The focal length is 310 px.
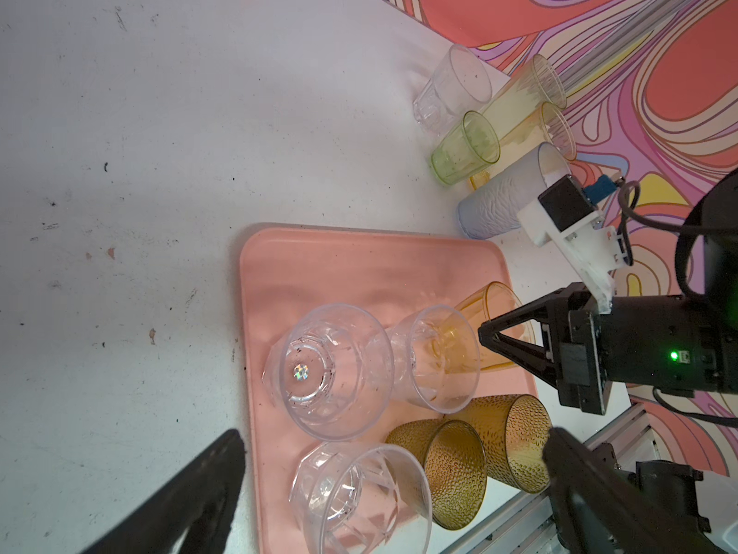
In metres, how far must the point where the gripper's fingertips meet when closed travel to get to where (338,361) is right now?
0.191

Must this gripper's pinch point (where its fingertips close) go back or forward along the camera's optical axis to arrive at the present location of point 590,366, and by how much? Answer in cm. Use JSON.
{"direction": "forward", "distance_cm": 10.4}

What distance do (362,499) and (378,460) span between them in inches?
2.38

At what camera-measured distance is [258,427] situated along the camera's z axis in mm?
257

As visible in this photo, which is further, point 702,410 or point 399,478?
point 702,410

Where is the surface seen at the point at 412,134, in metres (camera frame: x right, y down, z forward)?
(0.066, -0.197, 0.450)

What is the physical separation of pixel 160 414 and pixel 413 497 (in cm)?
18.8

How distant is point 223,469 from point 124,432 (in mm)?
184

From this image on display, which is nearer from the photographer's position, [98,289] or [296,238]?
[98,289]

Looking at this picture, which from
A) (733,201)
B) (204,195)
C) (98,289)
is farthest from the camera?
(204,195)

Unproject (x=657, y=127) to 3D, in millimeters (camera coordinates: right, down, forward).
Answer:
(599, -290, 590)

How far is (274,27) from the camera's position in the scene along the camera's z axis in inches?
14.48

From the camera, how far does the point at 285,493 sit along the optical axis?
25.5 centimetres

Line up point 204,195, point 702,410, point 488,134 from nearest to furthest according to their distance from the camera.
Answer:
point 204,195, point 488,134, point 702,410

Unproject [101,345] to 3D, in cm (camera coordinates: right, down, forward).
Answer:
(-17.9, 4.3, 22.5)

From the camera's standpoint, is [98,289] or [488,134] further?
[488,134]

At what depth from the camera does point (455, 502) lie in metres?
0.262

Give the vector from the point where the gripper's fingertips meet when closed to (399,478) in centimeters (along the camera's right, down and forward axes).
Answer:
(1.6, 9.3, 13.9)

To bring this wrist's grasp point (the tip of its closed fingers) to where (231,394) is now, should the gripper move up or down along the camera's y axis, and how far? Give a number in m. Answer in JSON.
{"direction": "down", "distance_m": 0.037}

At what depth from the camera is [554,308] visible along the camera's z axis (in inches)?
8.86

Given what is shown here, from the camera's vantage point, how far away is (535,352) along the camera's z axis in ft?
0.821

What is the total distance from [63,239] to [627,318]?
388 millimetres

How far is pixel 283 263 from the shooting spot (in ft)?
0.980

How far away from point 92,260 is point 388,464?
0.251 metres

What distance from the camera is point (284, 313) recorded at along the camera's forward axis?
0.288 metres

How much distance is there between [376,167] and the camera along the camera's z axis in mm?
396

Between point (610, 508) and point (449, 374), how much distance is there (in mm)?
237
